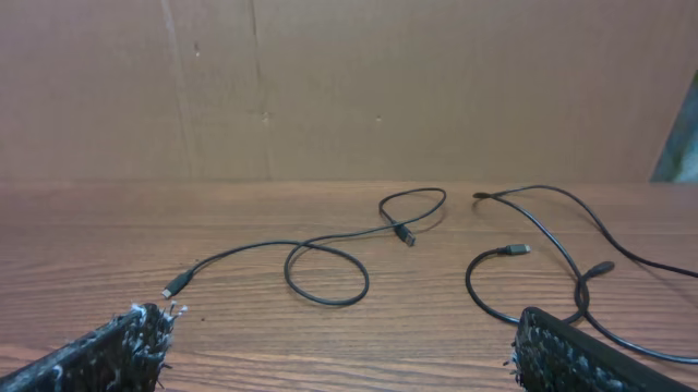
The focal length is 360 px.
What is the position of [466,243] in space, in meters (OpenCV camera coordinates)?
(0.153, 0.063, 0.451)

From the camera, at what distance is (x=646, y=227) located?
1.551 feet

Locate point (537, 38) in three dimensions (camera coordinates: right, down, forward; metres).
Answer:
(0.286, -0.233, 0.524)

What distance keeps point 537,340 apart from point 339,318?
0.27m

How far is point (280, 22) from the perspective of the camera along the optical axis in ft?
1.77

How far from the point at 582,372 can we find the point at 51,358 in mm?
100

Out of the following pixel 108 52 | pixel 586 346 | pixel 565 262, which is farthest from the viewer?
pixel 108 52

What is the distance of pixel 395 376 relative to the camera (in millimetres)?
283

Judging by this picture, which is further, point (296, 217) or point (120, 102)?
point (120, 102)

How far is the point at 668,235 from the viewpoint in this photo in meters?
0.45

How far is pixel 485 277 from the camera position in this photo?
1.281 ft

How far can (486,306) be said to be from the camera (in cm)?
34.5

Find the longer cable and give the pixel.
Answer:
(551, 188)

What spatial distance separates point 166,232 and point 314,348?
0.982ft

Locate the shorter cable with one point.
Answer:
[328, 298]

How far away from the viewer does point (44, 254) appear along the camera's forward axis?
17.76 inches

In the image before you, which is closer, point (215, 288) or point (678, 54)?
point (215, 288)

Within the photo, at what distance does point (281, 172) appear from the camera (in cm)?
64.3

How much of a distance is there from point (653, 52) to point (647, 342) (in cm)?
44.8
